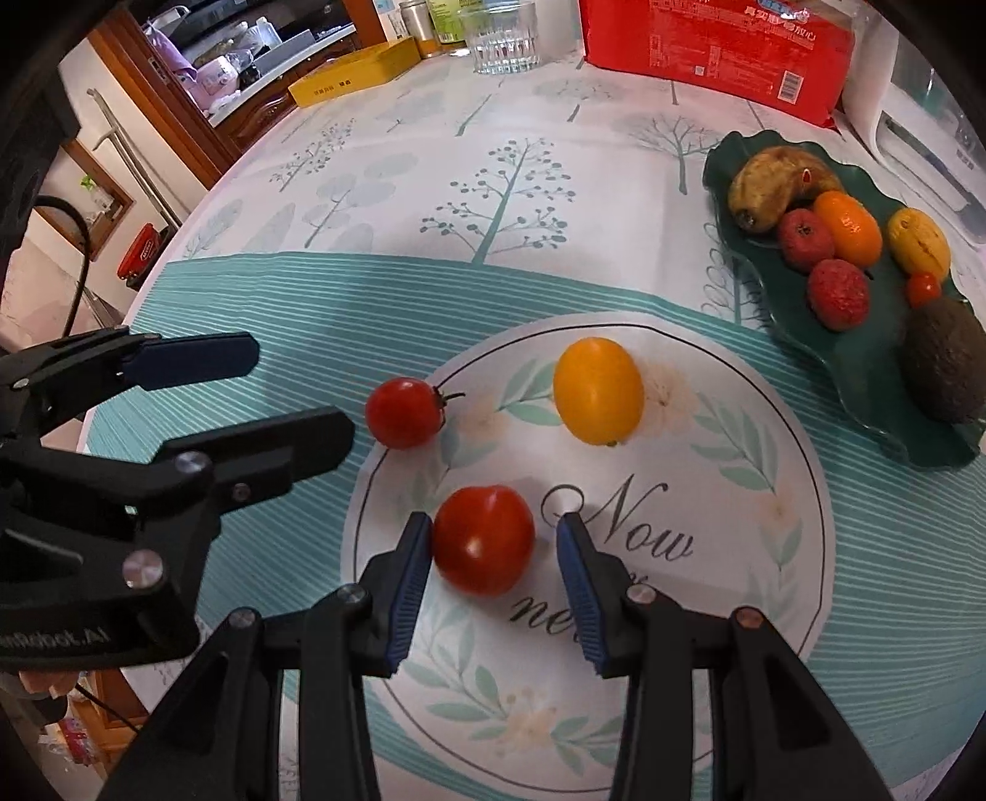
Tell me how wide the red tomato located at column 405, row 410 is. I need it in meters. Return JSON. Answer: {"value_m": 0.030}
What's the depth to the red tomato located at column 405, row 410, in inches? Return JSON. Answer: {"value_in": 5.1}
